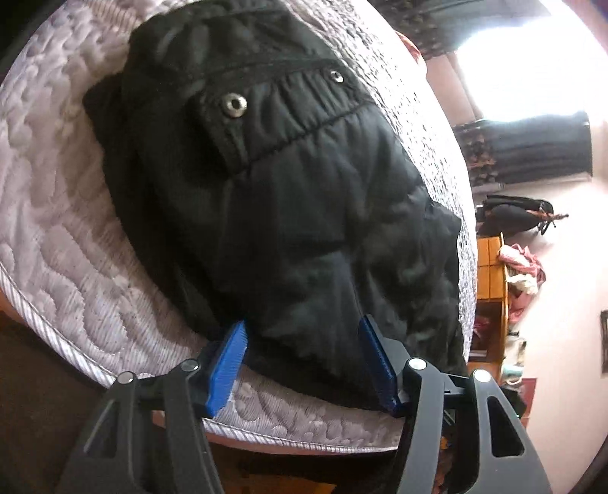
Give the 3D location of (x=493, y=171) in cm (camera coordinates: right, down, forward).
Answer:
(271.7, -121.9, 233.6)

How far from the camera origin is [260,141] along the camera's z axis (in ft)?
0.302

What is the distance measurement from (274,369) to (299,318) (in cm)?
3.7

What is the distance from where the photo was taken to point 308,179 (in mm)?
112

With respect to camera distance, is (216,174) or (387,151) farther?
(387,151)

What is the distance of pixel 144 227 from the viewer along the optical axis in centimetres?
8.6

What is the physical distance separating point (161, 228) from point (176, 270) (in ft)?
0.066

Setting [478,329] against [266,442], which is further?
[478,329]

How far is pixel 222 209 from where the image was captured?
9.0 centimetres

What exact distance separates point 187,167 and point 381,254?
142 mm

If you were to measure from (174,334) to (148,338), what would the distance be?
1.4 cm

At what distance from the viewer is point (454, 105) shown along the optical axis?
200.0 centimetres

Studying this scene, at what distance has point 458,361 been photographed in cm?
34.2

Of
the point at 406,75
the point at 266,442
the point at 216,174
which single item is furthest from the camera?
the point at 406,75

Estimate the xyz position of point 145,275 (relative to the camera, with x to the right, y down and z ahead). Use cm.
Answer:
(-7.3, 0.8, 9.1)

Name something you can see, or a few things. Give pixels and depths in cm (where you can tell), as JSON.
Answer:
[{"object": "black pants", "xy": [296, 198], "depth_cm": 10.9}, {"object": "grey quilted bed", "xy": [61, 236]}, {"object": "wooden cabinet", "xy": [490, 281], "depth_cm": 168.3}]

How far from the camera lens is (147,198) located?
0.083m

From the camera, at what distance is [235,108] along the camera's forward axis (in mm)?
80
